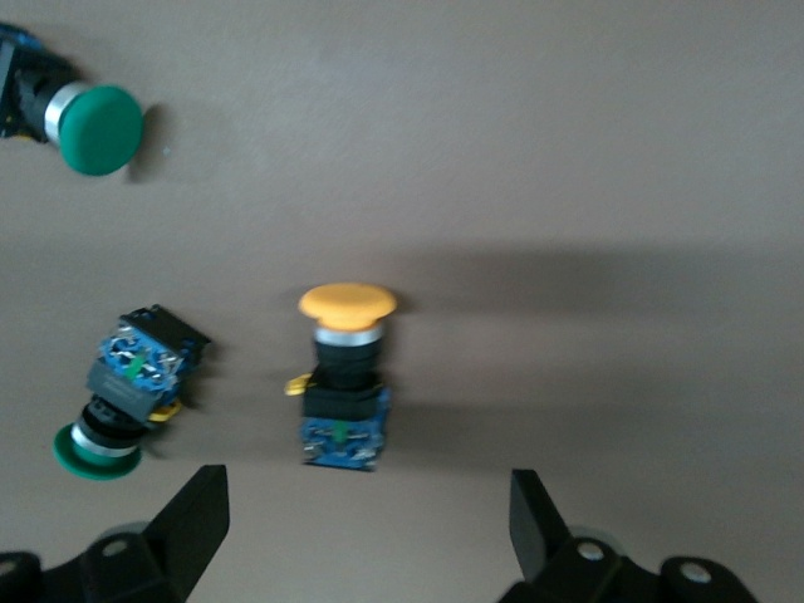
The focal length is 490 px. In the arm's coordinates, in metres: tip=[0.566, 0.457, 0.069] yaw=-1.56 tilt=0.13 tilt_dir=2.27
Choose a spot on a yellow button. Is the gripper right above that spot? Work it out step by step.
Yellow button: pixel (342, 307)
Where the gripper would land: (396, 396)
Error right in the image ≈ -0.018 m
Error up in the image ≈ 0.050 m
Image right, in the arm's axes = (cos(yaw), sin(yaw)) = (cos(-1.56), sin(-1.56)) = (0.011, -1.000)
Image up, in the arm's axes = (-sin(yaw), cos(yaw)) = (1.000, 0.011)
Move = error right * image right + error up * image up = -0.018 * (0.011, -1.000) + 0.050 * (1.000, 0.011) = (0.050, 0.019) m
Target = tip + move = (0.566, 0.457) + (0.050, 0.019) = (0.616, 0.476) m
Distance to move = sqrt(0.050^2 + 0.019^2) = 0.053 m
Lined up (within 0.02 m)? 0.053 >= 0.02, so no
